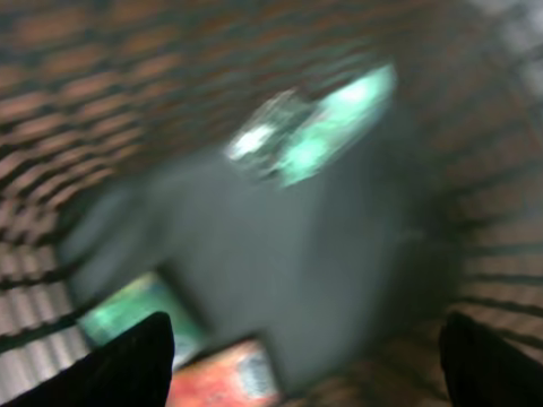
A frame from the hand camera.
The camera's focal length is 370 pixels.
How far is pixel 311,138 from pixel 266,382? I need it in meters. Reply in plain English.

Somewhere around 0.205 metres.

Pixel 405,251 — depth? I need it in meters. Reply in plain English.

It's 0.353 metres away.

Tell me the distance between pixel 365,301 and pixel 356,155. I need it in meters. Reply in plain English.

That's roughly 0.143 metres.

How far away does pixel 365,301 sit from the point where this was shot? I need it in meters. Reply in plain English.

That's 0.338 metres.

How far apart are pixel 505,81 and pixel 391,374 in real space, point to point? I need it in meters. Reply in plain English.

I get 0.244 metres.

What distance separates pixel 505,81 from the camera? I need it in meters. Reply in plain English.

I'd estimate 0.266 metres.

